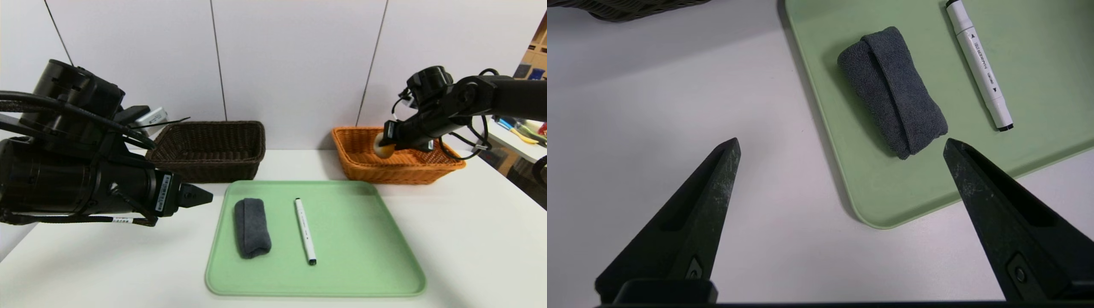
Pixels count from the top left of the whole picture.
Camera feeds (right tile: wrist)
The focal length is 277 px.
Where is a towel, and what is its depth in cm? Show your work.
Position in the image: (893, 90)
Opposite edges: (862, 37), (928, 144)
Size in the image = sqrt((928 - 862)^2 + (144 - 37)^2) = 126 px
True size: about 11.5 cm
Depth = focal length * true size / size in the image = 277 * 11.5 / 126 = 25.3 cm
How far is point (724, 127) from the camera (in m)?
0.267
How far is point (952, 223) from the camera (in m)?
0.293
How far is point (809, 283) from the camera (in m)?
0.268
